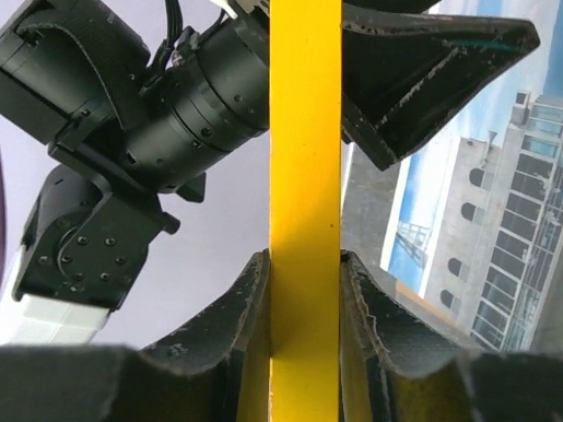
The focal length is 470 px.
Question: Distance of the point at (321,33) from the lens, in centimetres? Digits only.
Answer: 13.0

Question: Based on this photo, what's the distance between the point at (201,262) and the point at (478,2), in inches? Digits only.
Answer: 20.5

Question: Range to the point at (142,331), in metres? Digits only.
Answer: 0.751

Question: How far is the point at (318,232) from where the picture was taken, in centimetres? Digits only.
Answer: 13.0

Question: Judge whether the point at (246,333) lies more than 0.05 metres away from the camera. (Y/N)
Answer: Y

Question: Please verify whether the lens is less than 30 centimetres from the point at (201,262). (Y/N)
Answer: N

